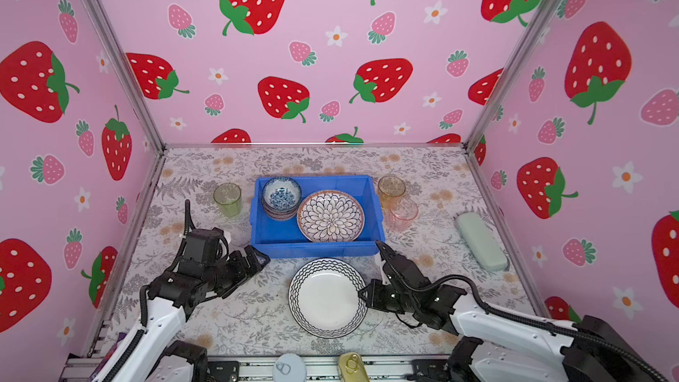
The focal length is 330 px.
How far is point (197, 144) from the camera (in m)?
1.272
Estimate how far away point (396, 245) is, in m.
0.981
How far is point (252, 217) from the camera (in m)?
0.934
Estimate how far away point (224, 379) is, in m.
0.749
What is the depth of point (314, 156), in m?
1.215
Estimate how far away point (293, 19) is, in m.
0.921
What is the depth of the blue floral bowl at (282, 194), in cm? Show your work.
Edges: (263, 194), (300, 194)
Actual span ≈ 11.4 cm
Apparent span = 300 − 263 = 37 px
Distance from the camera = focal length × actual span / apparent span = 330 × 11.4 / 37 = 101.7 cm
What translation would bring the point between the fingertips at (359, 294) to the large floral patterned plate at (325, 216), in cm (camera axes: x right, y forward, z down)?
-7.4, 16.9, -18.3
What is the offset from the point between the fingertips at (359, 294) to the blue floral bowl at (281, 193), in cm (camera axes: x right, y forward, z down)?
-21.2, 15.0, -25.5
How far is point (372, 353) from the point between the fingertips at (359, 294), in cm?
13.8
